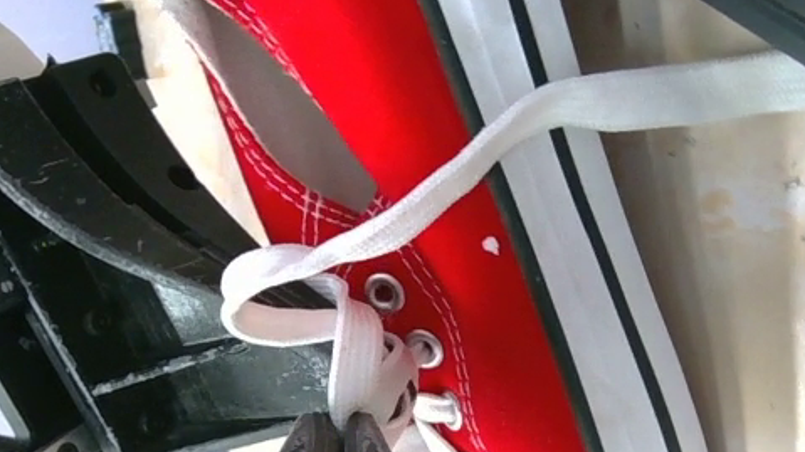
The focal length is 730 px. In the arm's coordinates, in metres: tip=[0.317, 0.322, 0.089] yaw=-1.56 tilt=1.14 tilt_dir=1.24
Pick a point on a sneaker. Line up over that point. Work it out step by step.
Sneaker: at (372, 24)
Going straight down, the gripper lands at: (417, 400)
Offset right in the image ≈ -0.017 m
Offset up in the image ≈ 0.073 m
Image right, in the arm's axes = (cos(yaw), sin(yaw)) = (cos(-1.56), sin(-1.56)) = (0.011, -1.000)
Image up, in the arm's axes = (-sin(yaw), cos(yaw)) = (1.000, 0.011)
Move = offset right · image right + offset up · image up = -0.017 · (0.011, -1.000) + 0.073 · (1.000, 0.011) = (0.073, 0.018) m
Target = tip + move = (0.317, 0.322) + (0.073, 0.018) = (0.390, 0.340) m
Length of the move = √(0.073² + 0.018²) = 0.075 m
Lined up before the move (within 0.02 m)? 0.075 ≥ 0.02, so no
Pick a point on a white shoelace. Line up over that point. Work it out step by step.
White shoelace: at (758, 84)
Going straight down, the gripper lands at: (417, 400)
Offset right in the image ≈ 0.021 m
Offset up in the image ≈ 0.066 m
Image right, in the arm's axes = (cos(yaw), sin(yaw)) = (cos(-1.56), sin(-1.56)) = (0.011, -1.000)
Image up, in the arm's axes = (-sin(yaw), cos(yaw)) = (1.000, 0.011)
Move = offset right · image right + offset up · image up = 0.021 · (0.011, -1.000) + 0.066 · (1.000, 0.011) = (0.066, -0.020) m
Target = tip + move = (0.317, 0.322) + (0.066, -0.020) = (0.383, 0.302) m
Length of the move = √(0.066² + (-0.020)²) = 0.069 m
Lined up before the move (within 0.02 m)? 0.069 ≥ 0.02, so no
